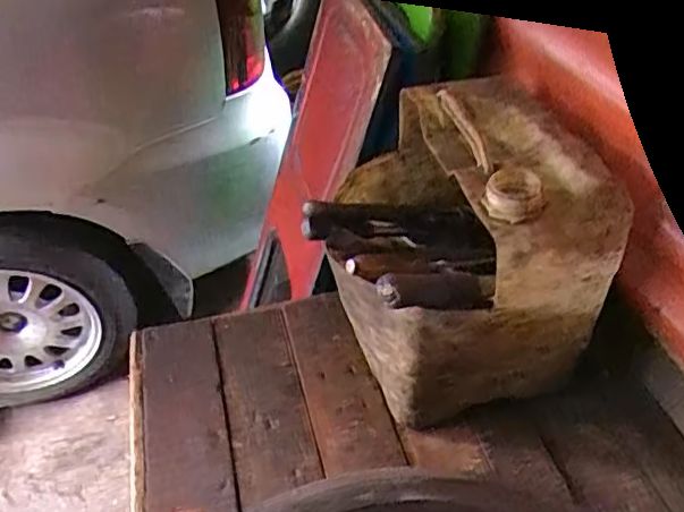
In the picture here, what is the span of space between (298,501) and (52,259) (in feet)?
3.605

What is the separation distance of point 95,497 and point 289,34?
6.410 ft

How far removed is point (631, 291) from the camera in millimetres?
733

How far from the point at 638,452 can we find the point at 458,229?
0.330 meters

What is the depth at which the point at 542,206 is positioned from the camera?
633 millimetres

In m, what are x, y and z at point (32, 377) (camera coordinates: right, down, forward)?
(-0.769, 0.303, 1.639)

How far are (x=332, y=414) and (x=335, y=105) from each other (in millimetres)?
556

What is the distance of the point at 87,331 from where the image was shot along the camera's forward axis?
5.200 feet

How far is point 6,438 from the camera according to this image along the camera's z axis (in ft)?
5.193

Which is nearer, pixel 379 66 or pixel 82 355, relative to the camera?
pixel 379 66

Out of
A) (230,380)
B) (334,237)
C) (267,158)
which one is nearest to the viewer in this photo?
(334,237)

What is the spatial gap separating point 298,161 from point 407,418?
0.672 metres

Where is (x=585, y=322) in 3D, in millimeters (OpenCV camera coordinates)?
(269, 73, 726)

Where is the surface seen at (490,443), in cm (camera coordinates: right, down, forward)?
(17.4, 22.0, 77.3)

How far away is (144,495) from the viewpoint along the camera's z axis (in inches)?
27.99

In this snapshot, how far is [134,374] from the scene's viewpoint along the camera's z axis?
85.5 centimetres

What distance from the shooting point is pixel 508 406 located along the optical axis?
791mm

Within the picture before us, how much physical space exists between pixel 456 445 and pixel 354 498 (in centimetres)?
27.3

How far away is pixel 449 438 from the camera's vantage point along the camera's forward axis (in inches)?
30.51

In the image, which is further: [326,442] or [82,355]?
[82,355]

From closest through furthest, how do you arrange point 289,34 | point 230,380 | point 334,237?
1. point 334,237
2. point 230,380
3. point 289,34

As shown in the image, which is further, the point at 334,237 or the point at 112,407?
the point at 112,407

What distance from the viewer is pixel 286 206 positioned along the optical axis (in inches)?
54.74
